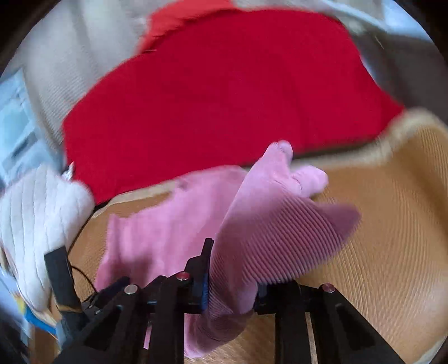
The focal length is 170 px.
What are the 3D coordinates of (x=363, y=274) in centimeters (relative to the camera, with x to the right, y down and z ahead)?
(21.4, 12.2, 18.9)

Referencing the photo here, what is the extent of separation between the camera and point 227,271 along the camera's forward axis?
8.1 cm

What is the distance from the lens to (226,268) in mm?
82

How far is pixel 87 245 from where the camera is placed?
437mm

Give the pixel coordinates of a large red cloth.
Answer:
[224, 92]

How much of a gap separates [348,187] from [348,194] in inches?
0.90

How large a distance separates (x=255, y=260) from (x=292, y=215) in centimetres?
2.6

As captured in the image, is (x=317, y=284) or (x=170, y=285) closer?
(x=170, y=285)

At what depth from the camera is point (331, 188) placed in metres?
0.331

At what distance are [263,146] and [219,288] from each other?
0.394 meters

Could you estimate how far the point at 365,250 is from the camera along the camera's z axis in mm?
211

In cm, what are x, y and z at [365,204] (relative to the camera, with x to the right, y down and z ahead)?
(28.0, 1.7, 26.8)

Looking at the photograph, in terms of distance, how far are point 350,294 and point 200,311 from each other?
0.794ft

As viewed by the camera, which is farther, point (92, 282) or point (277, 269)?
point (92, 282)

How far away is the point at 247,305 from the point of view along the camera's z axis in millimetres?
74

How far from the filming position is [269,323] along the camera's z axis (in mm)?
195

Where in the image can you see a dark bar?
(58, 268)

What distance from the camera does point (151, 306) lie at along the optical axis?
0.214 feet

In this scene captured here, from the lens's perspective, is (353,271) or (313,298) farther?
(353,271)
